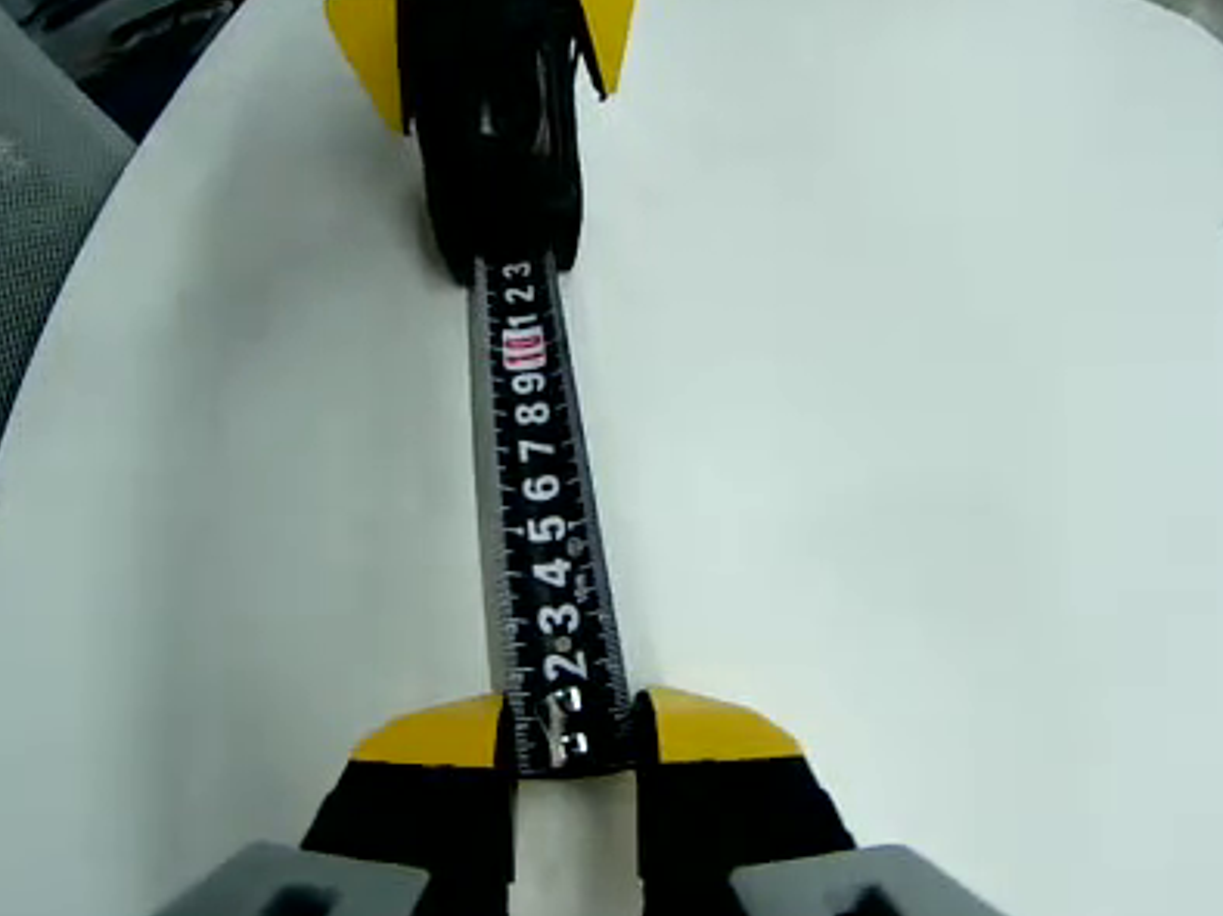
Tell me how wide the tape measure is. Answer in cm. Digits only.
2.4
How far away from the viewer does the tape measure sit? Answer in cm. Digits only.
11.3
